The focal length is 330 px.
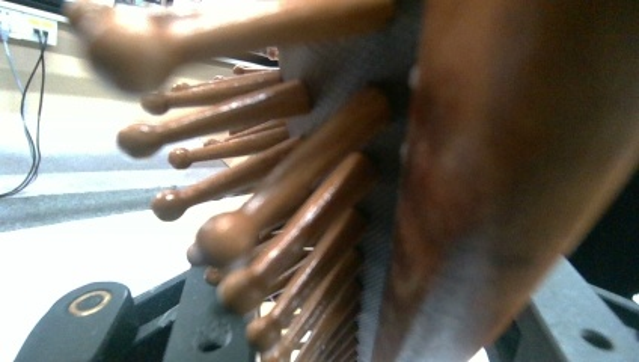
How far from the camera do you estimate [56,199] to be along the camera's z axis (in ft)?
4.102

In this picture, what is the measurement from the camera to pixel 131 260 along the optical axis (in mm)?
361

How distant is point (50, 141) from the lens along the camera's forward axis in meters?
1.241

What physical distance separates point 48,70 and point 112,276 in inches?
47.08

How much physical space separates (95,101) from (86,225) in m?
1.137

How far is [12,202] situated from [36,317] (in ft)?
4.076

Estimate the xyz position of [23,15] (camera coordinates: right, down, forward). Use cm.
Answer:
(-93.4, -52.1, 102.9)

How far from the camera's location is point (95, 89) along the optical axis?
49.73 inches

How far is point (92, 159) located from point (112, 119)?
0.191 metres

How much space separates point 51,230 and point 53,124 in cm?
113.5

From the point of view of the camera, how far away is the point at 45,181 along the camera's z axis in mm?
1288

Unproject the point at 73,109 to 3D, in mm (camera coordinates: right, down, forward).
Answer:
(-942, -274, 1241)

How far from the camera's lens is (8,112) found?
111.9cm

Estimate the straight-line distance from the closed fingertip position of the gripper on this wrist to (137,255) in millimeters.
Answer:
347

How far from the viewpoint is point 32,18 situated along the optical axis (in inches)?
41.16

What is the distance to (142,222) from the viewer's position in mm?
429

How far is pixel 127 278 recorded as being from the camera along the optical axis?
336 millimetres

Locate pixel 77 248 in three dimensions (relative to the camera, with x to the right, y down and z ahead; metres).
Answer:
(-0.263, 0.073, 0.353)

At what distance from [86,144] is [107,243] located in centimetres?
121.5
